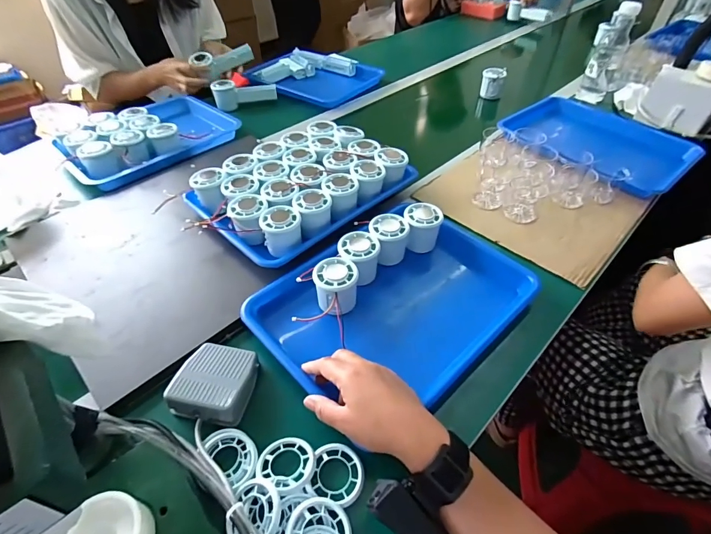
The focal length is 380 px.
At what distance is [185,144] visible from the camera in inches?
30.91

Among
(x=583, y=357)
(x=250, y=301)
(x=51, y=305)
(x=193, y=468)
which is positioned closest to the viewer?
(x=51, y=305)

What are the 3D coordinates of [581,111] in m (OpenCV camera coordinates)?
(0.545, -0.373, 0.923)

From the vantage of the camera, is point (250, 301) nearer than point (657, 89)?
Yes

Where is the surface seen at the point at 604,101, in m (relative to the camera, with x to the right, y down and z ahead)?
(0.648, -0.431, 0.996)

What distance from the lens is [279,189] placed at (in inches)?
23.13

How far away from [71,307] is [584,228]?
68.9 centimetres

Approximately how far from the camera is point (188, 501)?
1.057ft

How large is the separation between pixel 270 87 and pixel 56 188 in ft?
1.775

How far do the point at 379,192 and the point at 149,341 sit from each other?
40.5cm

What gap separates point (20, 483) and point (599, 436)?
2.578 ft

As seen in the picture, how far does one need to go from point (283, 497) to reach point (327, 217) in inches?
14.61

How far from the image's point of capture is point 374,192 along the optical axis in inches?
24.96

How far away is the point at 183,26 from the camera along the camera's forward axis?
1.090 meters

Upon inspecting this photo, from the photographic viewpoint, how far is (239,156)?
0.655 meters

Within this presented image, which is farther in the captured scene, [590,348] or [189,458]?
[590,348]

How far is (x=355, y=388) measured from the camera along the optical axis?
0.359 metres

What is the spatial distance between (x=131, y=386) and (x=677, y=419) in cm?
73.8

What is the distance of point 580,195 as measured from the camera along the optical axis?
2.273 ft

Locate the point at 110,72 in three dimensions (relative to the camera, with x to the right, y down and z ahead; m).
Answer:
(-0.671, -0.531, 1.047)

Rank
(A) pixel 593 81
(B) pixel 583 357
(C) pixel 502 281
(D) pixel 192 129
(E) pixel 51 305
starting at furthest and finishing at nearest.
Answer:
(A) pixel 593 81
(D) pixel 192 129
(B) pixel 583 357
(C) pixel 502 281
(E) pixel 51 305

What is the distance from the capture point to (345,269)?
1.606 ft

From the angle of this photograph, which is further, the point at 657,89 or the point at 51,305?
the point at 657,89
